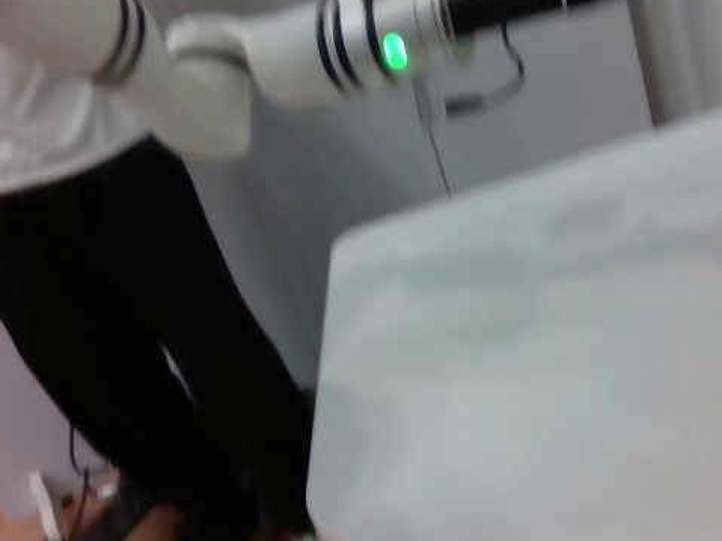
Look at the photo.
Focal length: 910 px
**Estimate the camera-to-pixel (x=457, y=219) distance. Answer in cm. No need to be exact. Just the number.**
79

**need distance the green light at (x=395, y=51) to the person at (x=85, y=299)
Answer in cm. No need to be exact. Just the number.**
87

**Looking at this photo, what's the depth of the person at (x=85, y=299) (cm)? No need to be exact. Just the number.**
131

